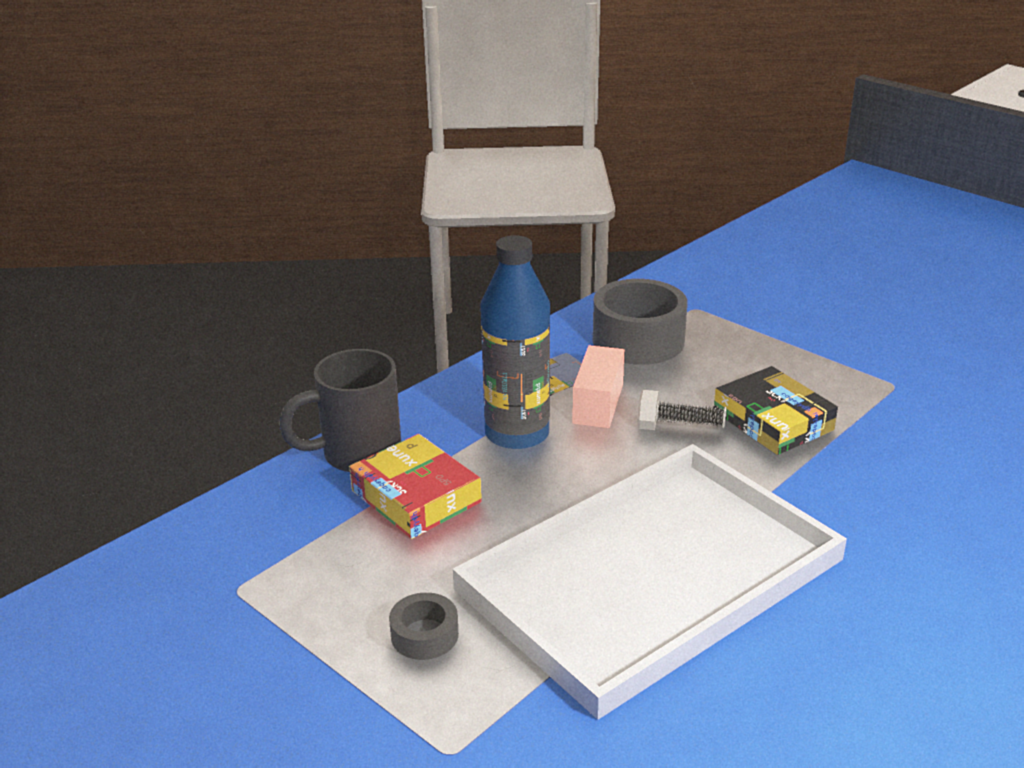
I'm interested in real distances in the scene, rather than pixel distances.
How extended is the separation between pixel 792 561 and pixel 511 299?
310mm

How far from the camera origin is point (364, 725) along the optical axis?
0.786 meters

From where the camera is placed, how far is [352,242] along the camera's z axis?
11.363ft

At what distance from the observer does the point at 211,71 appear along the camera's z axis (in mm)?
3181

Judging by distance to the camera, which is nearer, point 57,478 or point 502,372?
point 502,372

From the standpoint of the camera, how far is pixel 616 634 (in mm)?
848

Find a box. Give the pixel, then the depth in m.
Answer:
(776, 409), 1.050 m

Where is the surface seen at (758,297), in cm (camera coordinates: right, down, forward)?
(27.2, -9.5, 129.1)

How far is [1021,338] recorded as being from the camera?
47.49 inches

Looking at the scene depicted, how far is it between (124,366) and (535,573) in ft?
7.604

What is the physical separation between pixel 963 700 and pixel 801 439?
303 millimetres

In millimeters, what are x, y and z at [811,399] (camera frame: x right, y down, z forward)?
(272, 14, 1063)

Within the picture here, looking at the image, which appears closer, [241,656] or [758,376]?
[241,656]

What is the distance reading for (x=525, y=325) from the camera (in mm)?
986

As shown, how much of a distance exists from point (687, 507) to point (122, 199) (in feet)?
9.139

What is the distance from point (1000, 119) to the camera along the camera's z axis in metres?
1.458

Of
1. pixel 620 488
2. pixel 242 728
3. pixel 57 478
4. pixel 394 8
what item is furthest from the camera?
pixel 394 8

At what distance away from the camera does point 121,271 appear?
3.444 m
